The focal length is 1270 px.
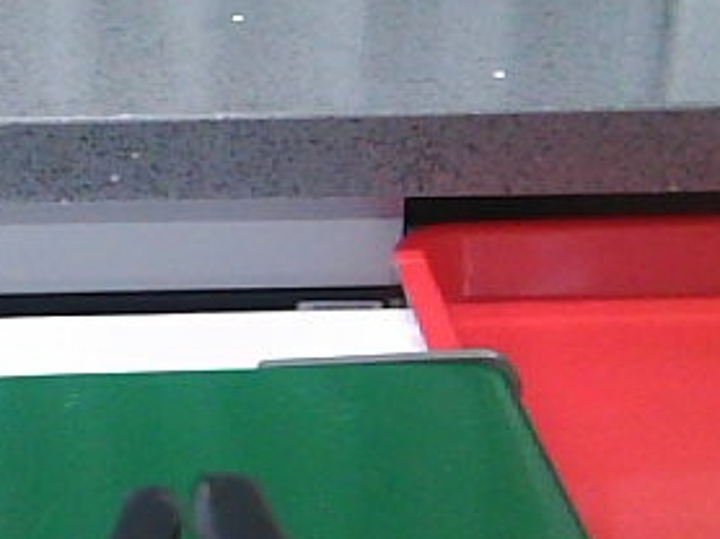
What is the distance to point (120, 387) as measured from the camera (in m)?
0.37

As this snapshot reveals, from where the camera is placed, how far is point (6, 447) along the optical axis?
0.34 metres

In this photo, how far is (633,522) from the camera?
1.447 feet

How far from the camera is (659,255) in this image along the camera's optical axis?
0.58m

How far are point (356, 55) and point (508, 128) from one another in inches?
4.04

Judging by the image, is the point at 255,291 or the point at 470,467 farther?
the point at 255,291

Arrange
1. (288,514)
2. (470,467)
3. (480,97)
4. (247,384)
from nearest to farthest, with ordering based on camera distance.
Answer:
1. (288,514)
2. (470,467)
3. (247,384)
4. (480,97)

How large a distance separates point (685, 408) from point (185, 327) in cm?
20.4

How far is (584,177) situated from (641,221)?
0.04m

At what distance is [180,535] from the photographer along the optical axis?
10.1 centimetres

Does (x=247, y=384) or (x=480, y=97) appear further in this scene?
(x=480, y=97)

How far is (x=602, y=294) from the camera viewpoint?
0.58m

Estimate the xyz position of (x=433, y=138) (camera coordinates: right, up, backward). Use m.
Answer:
(0.030, 0.054, -0.535)

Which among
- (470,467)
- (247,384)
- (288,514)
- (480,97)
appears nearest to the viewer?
(288,514)

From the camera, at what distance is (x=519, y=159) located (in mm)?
543

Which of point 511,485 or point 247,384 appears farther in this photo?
point 247,384

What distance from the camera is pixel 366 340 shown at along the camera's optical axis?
54.8cm

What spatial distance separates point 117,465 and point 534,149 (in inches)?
10.46

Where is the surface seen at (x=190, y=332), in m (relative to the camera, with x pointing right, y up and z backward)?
(-0.073, -0.028, -0.549)

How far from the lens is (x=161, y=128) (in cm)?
51.9

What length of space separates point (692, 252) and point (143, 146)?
0.24 metres

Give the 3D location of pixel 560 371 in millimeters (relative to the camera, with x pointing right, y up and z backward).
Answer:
(79, -41, -529)

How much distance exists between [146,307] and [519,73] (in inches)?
7.76
